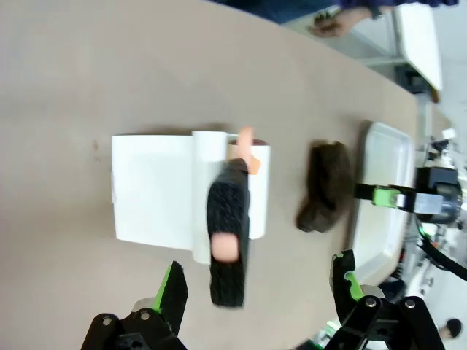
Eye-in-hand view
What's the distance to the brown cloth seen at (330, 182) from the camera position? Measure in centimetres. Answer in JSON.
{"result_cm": 38}

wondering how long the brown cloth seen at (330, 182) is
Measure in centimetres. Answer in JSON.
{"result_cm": 14}

